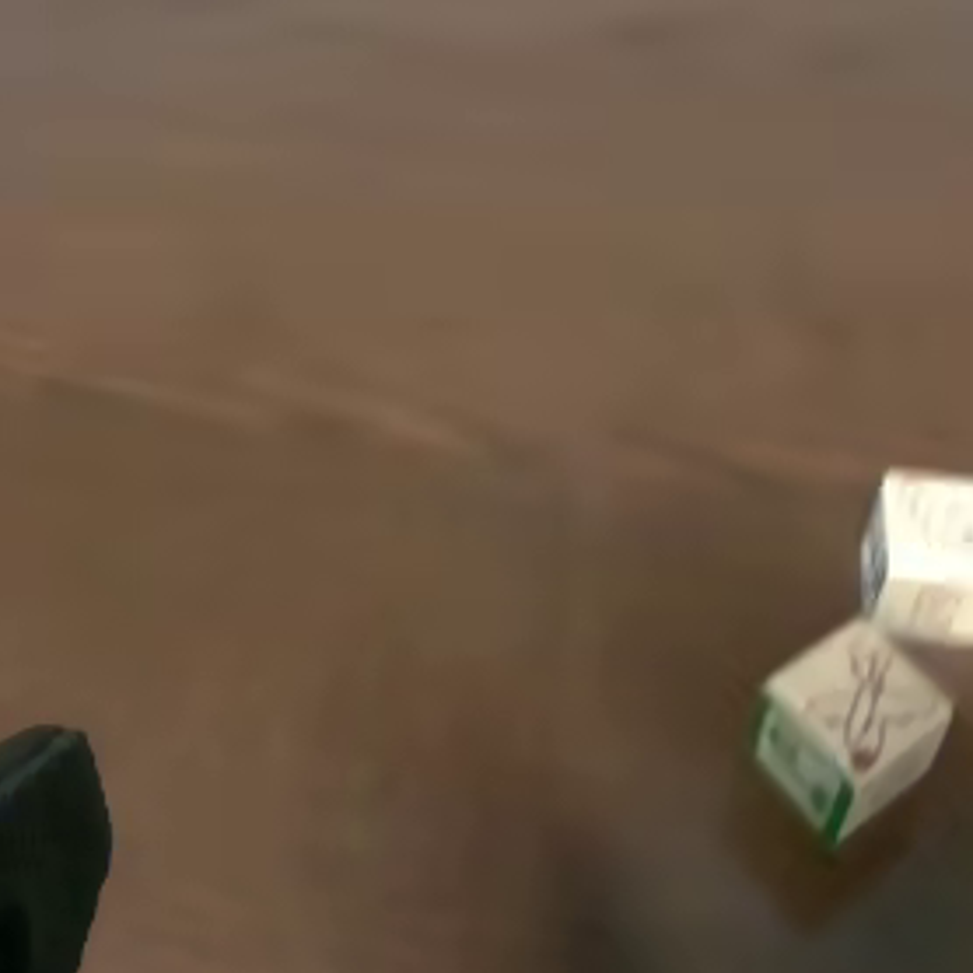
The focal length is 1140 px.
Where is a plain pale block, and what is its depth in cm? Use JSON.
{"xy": [939, 554], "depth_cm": 27.3}
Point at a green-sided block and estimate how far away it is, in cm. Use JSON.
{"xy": [852, 729], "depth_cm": 23.8}
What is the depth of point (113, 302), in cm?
36.7
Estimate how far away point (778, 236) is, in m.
0.406
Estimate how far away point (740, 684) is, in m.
0.279
